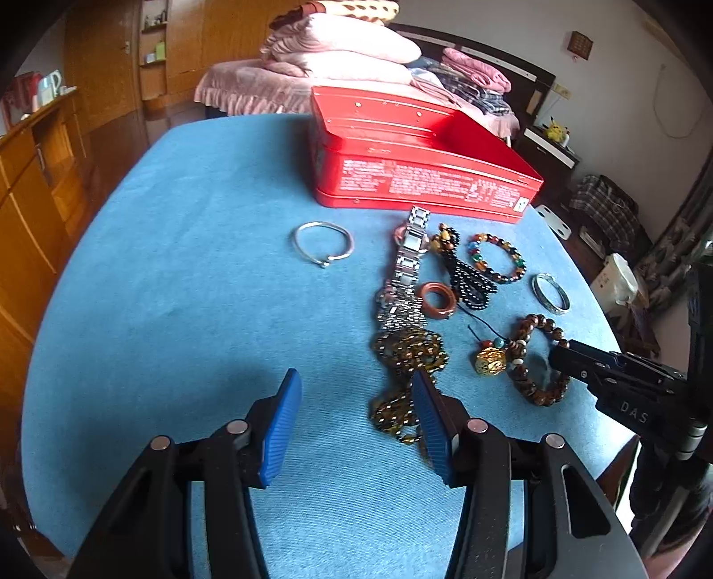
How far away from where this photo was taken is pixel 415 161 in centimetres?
20.1

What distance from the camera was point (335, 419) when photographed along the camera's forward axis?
13.3 centimetres

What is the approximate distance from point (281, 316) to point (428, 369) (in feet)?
0.301

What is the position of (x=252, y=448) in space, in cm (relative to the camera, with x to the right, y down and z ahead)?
(-3.0, 4.2, 6.8)

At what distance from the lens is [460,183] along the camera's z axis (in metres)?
0.226

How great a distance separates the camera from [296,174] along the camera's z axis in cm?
25.6

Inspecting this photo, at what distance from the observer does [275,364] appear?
0.471 feet

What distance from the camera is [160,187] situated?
21.9cm

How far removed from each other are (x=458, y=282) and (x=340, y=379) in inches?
4.35

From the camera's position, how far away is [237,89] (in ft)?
3.426

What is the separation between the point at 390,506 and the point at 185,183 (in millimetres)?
322

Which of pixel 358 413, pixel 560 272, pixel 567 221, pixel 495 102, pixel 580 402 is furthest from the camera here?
pixel 567 221

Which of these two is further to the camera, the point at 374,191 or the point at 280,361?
the point at 374,191

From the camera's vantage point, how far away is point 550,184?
1.555 m

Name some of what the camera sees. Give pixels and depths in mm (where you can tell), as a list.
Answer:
- metal watch (408, 263): 198 mm
- thin silver bangle (323, 244)

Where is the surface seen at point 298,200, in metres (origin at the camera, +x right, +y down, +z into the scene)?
(-0.052, -0.092, 0.230)

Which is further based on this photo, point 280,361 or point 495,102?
point 495,102

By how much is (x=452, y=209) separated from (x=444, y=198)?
0.019 m
